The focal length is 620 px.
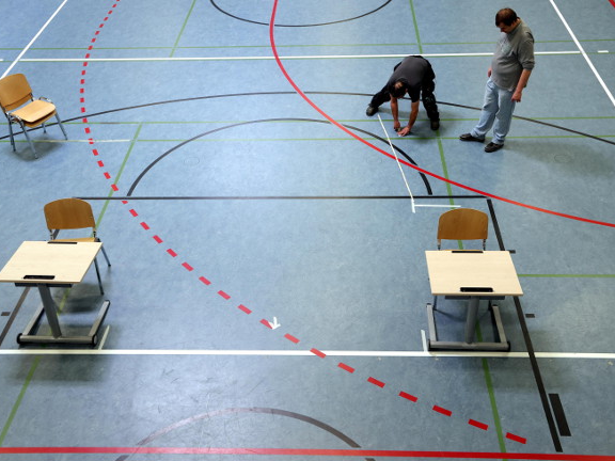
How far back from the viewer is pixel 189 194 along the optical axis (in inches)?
305

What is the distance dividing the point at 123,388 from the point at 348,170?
3.89 m

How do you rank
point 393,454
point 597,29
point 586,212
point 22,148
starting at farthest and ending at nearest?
point 597,29 → point 22,148 → point 586,212 → point 393,454

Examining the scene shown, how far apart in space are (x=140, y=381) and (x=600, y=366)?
13.9ft

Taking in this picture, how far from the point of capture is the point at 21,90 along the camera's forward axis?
861cm

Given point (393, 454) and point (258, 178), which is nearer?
point (393, 454)

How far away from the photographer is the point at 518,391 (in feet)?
18.2

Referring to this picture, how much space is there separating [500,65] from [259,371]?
15.3 feet

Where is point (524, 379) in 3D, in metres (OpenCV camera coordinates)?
(1.98, 1.35, 5.65)

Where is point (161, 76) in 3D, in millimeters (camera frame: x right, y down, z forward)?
(-2293, -2428, 9828)

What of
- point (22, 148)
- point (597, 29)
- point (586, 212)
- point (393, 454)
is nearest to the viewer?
point (393, 454)

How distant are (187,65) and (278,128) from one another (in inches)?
92.3

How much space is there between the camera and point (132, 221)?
7.39 metres

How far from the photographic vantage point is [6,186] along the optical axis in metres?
7.97

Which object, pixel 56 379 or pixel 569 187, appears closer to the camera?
pixel 56 379

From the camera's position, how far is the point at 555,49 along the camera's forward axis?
393 inches

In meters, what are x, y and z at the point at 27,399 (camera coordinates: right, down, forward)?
(-2.53, 1.53, 5.65)

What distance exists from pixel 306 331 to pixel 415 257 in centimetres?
155

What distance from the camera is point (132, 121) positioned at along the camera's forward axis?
352 inches

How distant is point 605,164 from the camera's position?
7.90 meters

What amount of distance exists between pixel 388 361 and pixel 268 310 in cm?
133

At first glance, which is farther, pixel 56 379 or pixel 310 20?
pixel 310 20

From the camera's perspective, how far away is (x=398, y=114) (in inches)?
351
